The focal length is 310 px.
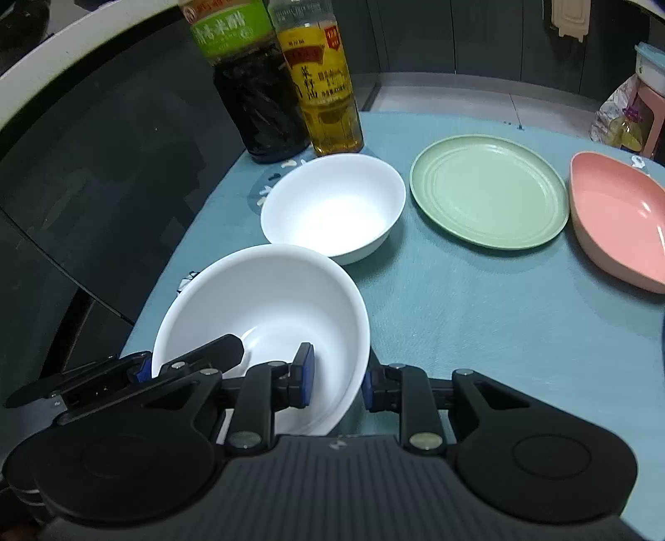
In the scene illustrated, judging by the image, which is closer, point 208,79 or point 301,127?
point 301,127

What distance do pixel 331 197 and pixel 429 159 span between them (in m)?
0.101

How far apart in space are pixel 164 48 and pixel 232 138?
0.722ft

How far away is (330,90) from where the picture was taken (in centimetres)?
23.8

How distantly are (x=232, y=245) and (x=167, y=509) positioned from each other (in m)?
0.255

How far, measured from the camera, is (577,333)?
0.158m

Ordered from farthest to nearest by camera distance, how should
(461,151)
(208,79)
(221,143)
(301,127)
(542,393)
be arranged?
(221,143) > (208,79) > (301,127) > (461,151) > (542,393)

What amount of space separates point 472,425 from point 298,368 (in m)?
0.061

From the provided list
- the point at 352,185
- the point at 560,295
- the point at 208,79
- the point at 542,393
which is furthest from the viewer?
the point at 208,79

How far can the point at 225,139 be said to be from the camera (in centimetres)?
48.3

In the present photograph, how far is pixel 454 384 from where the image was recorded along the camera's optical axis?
8.7cm

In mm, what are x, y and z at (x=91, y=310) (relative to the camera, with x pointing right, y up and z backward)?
(-300, -42, -294)

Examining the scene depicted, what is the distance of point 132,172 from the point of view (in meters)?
0.324

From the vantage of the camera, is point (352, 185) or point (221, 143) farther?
point (221, 143)

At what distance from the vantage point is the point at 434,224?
232mm

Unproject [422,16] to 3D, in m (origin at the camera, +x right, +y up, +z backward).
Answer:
(0.403, 1.184, -0.995)

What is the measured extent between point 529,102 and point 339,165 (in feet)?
4.986

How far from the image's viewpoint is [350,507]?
0.040 meters

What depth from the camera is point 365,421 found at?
167 millimetres

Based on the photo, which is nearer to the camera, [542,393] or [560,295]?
[542,393]

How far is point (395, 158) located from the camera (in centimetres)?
28.6

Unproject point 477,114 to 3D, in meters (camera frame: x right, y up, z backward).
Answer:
(0.638, 0.720, -1.138)

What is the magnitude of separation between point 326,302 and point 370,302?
6.2cm
